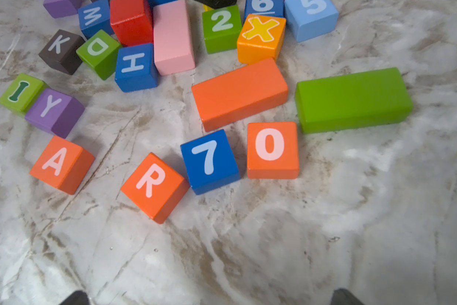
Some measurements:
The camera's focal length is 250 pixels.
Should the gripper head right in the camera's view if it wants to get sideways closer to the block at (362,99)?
yes
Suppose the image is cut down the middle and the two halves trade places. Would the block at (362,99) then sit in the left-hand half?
yes
